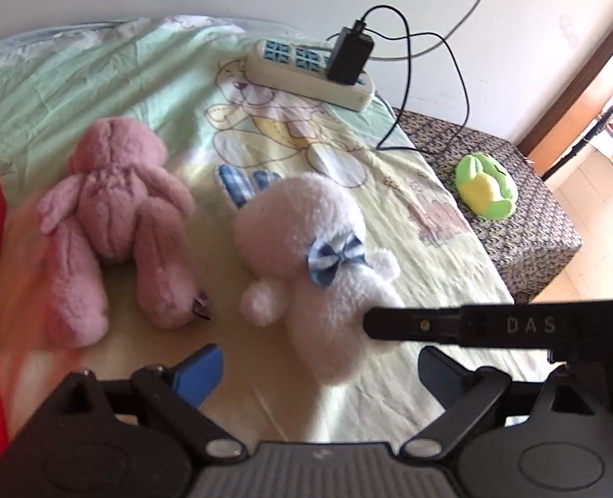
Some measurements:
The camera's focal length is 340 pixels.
The spot at pixel (121,295) has a depth from the camera of 18.2 cm.
In camera coordinates, the spot at pixel (512,204) has a depth of 56.8 cm.
In camera coordinates, the spot at pixel (223,333) has a depth of 19.3 cm.
In camera coordinates, the spot at pixel (339,28) has a depth of 56.5 cm.
From the lens, the spot at pixel (530,171) is about 96.7 cm away.
